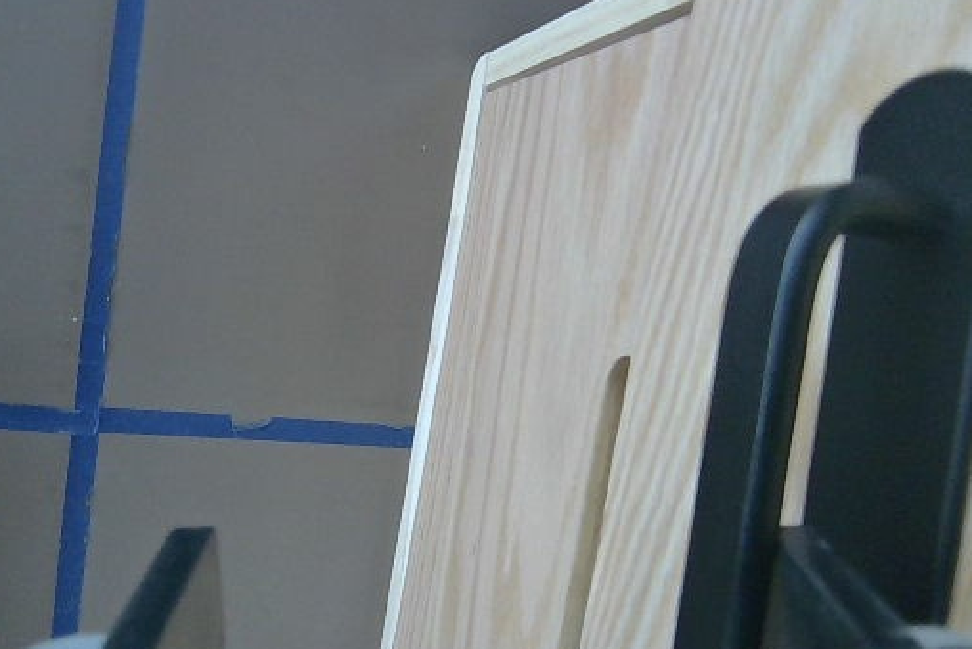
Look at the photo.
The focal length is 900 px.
the handle at (x=751, y=456) sideways distance from gripper (m; use signs: + is right):
0.039
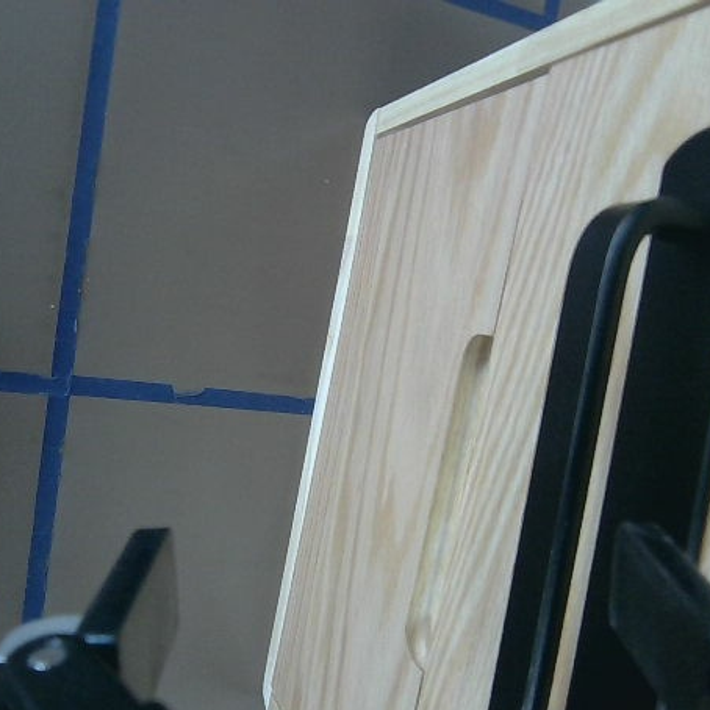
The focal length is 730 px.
the oblong cutout at (x=452, y=502) sideways distance from gripper (m; use signs: + is right):
0.026
